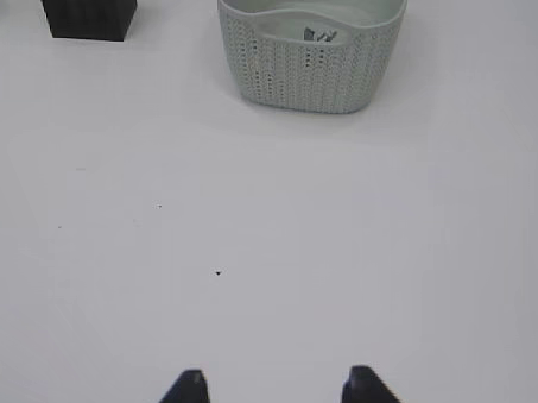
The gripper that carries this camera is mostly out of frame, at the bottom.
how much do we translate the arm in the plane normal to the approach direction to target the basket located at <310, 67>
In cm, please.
Needs 3.9 centimetres right and 2.2 centimetres up to point at the basket located at <310, 67>.
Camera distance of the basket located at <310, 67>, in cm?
About 47.0 centimetres.
